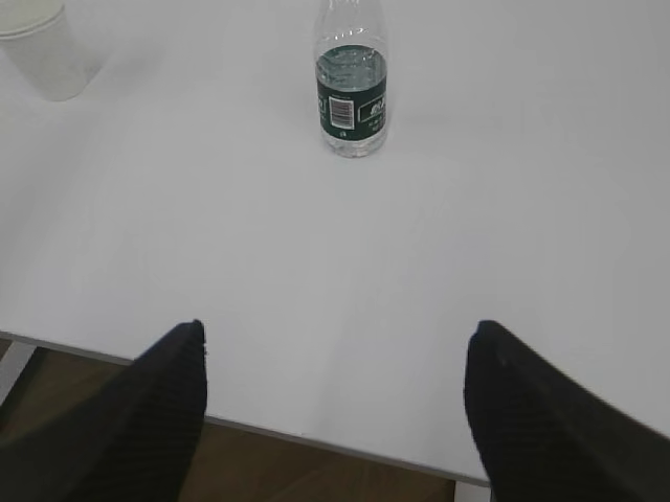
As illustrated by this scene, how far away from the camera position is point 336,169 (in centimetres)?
46.2

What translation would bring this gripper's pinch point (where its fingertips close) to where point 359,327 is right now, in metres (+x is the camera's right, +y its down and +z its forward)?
(0.017, 0.043, 0.247)

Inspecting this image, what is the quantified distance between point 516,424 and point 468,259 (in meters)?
0.314

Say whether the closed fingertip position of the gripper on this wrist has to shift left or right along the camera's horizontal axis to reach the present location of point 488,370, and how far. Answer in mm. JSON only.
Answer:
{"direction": "right", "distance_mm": 32}

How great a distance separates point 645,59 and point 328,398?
1.556 feet

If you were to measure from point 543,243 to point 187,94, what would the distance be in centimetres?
37.0

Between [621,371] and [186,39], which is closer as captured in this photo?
[621,371]

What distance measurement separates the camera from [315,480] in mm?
1021

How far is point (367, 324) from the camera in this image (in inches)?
14.54

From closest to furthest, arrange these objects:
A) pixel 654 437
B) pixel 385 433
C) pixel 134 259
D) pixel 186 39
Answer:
1. pixel 654 437
2. pixel 385 433
3. pixel 134 259
4. pixel 186 39

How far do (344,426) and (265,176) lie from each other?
229 mm

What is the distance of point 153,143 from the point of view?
1.603 feet

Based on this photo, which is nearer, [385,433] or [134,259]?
[385,433]

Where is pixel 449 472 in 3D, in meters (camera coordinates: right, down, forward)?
(0.067, 0.144, 0.310)

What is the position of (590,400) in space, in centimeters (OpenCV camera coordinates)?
(4.1, 2.7, 8.4)

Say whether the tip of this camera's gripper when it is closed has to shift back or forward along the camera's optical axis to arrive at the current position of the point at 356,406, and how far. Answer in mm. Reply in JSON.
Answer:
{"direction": "forward", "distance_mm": 214}

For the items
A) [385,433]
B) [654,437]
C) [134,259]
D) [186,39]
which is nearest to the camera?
[654,437]

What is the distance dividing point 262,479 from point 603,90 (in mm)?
916

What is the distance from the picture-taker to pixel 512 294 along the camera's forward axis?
0.378 metres

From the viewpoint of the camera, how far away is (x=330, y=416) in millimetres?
332

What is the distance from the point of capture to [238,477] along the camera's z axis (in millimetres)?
1033

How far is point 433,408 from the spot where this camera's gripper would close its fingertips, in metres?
0.237

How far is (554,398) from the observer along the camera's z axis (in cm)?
8.3

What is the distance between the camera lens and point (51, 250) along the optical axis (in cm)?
42.0

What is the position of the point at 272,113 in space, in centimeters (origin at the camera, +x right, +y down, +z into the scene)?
(-6.4, -11.7, 50.9)

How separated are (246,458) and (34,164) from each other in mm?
784

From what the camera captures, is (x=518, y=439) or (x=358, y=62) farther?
(x=358, y=62)
